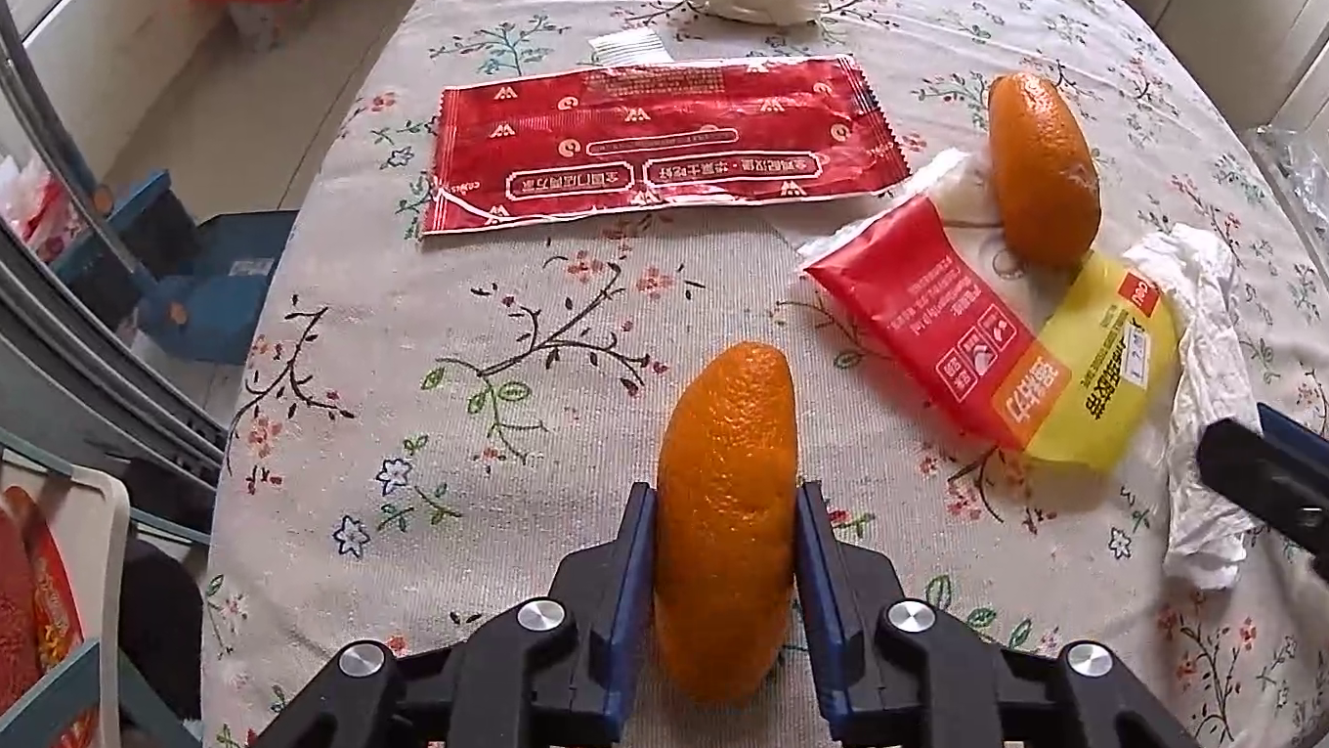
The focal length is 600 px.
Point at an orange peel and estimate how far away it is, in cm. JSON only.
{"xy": [726, 524], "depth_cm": 10.3}
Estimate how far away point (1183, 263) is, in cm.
18.2
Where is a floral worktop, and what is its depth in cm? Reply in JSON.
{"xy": [530, 398], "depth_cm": 14.0}
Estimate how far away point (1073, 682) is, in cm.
6.0
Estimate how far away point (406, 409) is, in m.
0.133
